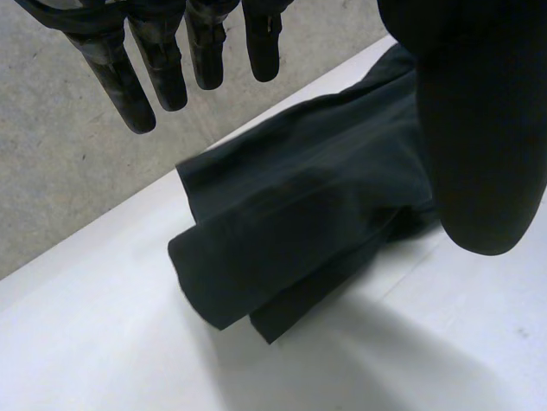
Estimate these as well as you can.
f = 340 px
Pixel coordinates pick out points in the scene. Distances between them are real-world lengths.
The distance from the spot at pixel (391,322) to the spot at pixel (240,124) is 46.4 cm.
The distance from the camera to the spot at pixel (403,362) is 20.8 cm.
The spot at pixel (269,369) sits 24.5 cm from the camera.
